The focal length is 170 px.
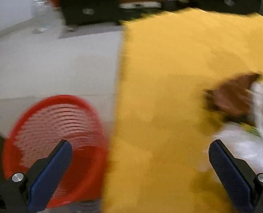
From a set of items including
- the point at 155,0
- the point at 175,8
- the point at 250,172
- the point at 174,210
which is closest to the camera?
the point at 250,172

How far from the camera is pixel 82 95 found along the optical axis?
826 millimetres

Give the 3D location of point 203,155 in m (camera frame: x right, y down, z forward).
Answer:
(0.097, 0.068, 0.216)

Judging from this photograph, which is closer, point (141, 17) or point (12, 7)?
point (141, 17)

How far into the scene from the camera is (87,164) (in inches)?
15.02

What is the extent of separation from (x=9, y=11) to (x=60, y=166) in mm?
2252

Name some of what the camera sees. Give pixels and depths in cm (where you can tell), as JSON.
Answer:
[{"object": "red mesh basket", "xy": [55, 146]}, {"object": "table", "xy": [181, 76], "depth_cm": 31.0}]

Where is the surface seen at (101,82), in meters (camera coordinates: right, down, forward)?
(-0.153, -0.122, 0.864)

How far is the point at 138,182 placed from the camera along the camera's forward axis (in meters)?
0.207

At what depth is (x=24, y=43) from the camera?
1.325 metres

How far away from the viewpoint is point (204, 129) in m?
0.240

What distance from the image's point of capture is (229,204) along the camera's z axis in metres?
0.167

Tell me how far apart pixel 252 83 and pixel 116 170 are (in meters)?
0.238

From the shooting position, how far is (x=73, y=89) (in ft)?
2.819

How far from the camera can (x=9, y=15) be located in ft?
4.807

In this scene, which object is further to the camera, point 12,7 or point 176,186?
point 12,7

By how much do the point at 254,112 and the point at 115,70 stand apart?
77.8cm

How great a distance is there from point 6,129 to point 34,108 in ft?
2.310
